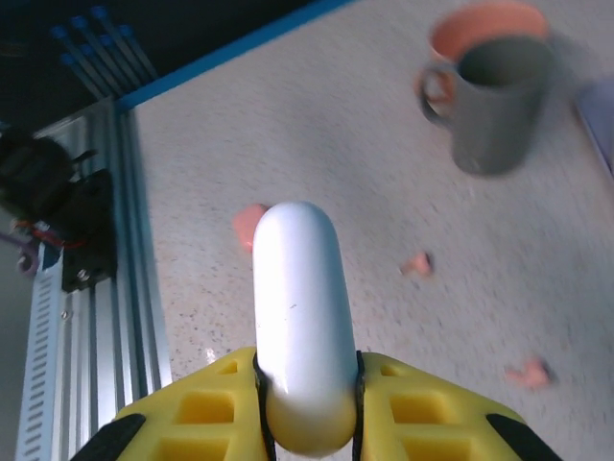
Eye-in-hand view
Estimate how far from the lens the white case at [299, 317] is. No need to be exact. 8 cm
Which would the camera see as farther away: the spot at pixel [111, 411] or the spot at pixel [310, 420]? the spot at pixel [111, 411]
Can you estimate how far the spot at pixel [347, 265] is from the white case at [299, 317]? No need to be exact. 31 cm
What's the extra depth of the spot at pixel [347, 265] beyond the spot at pixel [256, 412]? No need to be exact. 32 cm
Next, the distance between the spot at pixel [310, 420] and the spot at pixel [213, 119]. No need to be exact. 57 cm
